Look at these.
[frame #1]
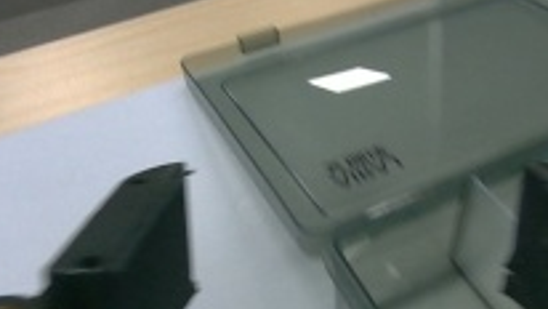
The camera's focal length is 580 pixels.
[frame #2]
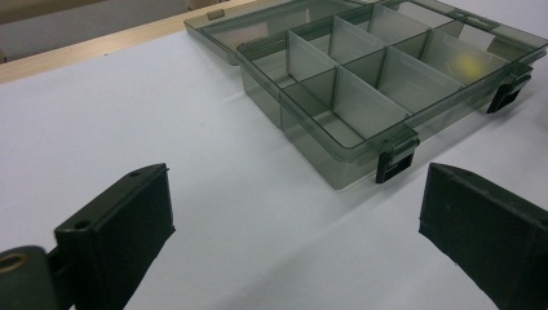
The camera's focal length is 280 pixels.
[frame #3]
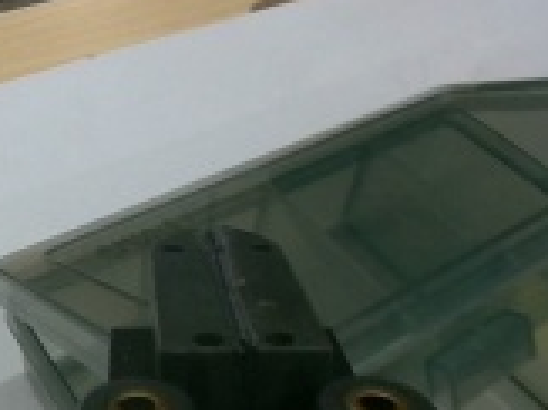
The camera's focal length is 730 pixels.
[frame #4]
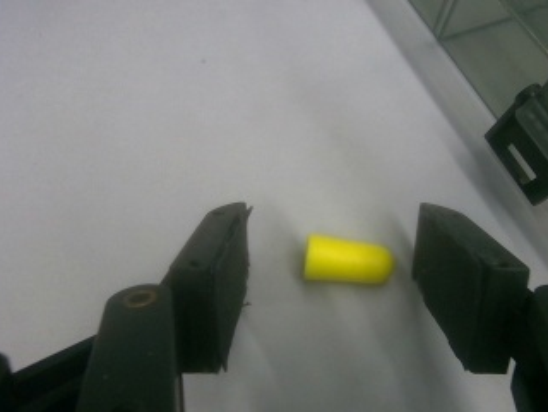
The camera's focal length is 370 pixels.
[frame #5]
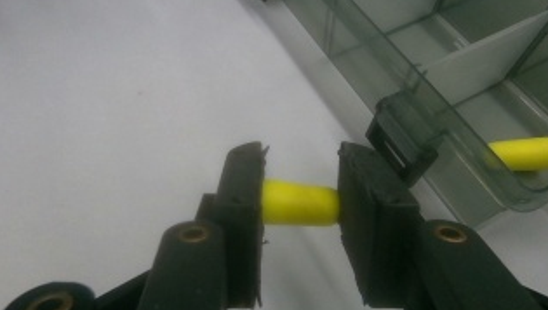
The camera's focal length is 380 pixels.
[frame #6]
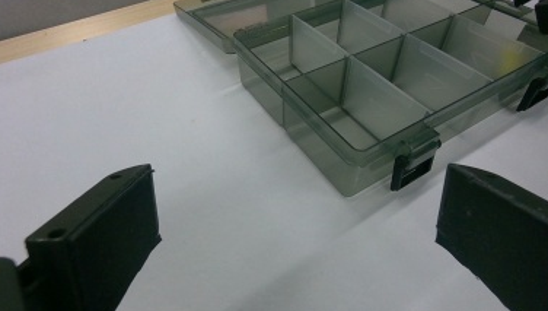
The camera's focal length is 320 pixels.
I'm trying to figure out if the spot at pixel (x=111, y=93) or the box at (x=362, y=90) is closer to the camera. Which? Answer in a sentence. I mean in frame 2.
Between the box at (x=362, y=90) and the spot at pixel (x=111, y=93), the nearer to the camera turns out to be the box at (x=362, y=90).
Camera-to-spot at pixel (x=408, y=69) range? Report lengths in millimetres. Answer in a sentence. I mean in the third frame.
The spot at pixel (x=408, y=69) has a depth from the camera of 413 mm.
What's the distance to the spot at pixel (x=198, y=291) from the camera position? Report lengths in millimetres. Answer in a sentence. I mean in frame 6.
The z-distance from the camera to the spot at pixel (x=198, y=291) is 146 mm.
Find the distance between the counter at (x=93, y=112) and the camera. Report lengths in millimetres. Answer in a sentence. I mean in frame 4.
The counter at (x=93, y=112) sits 134 mm from the camera.
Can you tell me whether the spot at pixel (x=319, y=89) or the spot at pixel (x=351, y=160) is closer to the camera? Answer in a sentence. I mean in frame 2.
Comparing how far the spot at pixel (x=319, y=89) and the spot at pixel (x=351, y=160) are from the camera, the nearer is the spot at pixel (x=351, y=160).
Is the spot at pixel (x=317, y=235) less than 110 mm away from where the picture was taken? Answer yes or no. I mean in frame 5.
No.
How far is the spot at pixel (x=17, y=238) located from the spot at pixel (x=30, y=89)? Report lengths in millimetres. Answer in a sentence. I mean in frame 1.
The real-world distance between the spot at pixel (x=17, y=238) and the spot at pixel (x=30, y=89) is approximately 126 mm.
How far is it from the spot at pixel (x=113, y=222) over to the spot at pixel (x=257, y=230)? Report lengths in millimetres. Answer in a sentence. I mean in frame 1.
The straight-line distance between the spot at pixel (x=113, y=222) and the spot at pixel (x=257, y=230) is 132 mm.
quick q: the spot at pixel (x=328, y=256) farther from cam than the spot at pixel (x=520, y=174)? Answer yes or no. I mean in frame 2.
No.
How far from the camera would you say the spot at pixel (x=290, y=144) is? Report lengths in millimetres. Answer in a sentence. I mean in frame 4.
Along the camera's viewing axis, the spot at pixel (x=290, y=144) is 125 mm out.
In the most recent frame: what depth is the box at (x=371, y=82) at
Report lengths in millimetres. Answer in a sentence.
The camera sees the box at (x=371, y=82) at a depth of 187 mm.
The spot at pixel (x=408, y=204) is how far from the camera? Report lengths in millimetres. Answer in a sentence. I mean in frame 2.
The distance between the lens and the spot at pixel (x=408, y=204) is 171 mm.
